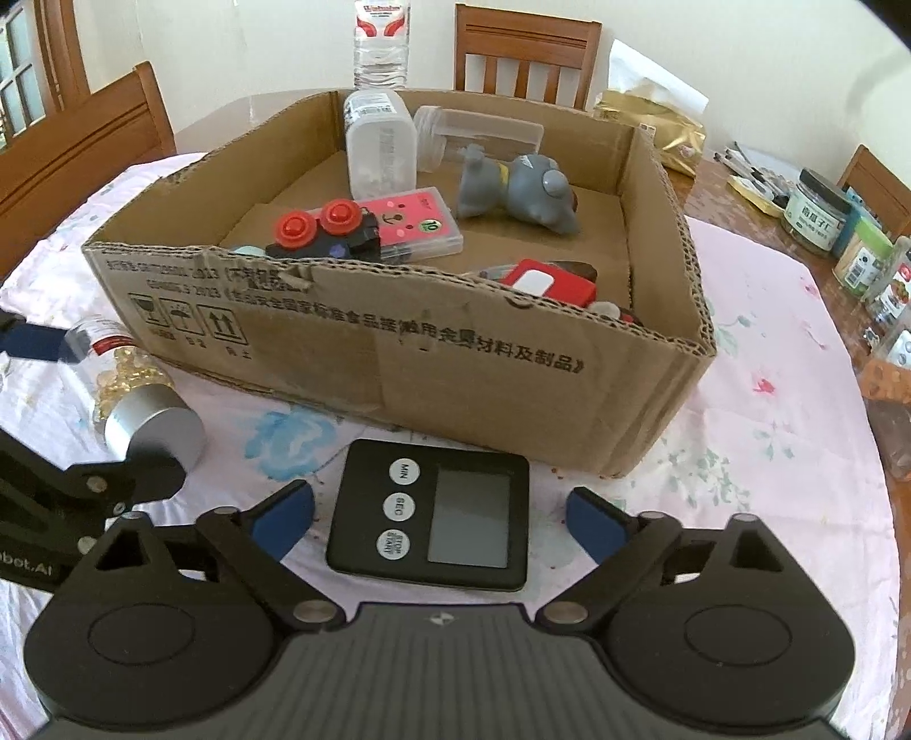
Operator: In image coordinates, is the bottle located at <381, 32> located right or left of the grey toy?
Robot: left
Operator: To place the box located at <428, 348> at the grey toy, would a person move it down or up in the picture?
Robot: up
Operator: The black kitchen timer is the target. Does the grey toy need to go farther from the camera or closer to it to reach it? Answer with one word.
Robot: closer
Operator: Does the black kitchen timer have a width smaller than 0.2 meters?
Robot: yes
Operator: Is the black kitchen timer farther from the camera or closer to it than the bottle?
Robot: closer
